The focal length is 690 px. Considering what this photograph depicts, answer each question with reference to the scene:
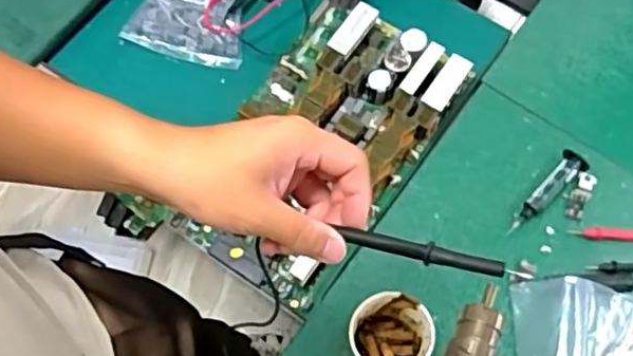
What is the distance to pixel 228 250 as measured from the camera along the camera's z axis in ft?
2.324

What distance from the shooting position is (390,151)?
0.741 meters

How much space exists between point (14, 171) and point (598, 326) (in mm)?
559

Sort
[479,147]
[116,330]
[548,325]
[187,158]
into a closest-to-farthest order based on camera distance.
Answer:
[187,158] < [116,330] < [548,325] < [479,147]

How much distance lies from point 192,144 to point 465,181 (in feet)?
1.419

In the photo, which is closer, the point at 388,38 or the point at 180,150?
the point at 180,150

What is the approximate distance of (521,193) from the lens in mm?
748

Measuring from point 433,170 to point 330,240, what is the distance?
1.259ft

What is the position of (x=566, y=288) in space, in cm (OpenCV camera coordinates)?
(24.3, 10.9, 68.6)

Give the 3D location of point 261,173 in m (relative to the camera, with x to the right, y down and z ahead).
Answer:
(-0.031, -0.002, 0.392)

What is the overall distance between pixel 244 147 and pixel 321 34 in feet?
1.511

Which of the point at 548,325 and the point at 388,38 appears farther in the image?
the point at 388,38

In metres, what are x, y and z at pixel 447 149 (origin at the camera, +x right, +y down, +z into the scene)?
(0.143, -0.031, 0.774)

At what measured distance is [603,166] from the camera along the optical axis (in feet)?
2.519

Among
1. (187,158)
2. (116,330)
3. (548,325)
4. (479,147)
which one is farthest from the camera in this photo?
(479,147)

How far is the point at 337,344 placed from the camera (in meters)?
0.690

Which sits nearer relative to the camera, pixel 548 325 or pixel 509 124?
pixel 548 325

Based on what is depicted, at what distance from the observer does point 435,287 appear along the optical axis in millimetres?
700

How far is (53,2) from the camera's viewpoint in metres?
0.832

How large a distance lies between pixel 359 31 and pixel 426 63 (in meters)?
0.085

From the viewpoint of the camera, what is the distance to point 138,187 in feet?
1.327

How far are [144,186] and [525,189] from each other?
475mm

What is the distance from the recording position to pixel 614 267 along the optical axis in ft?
2.352
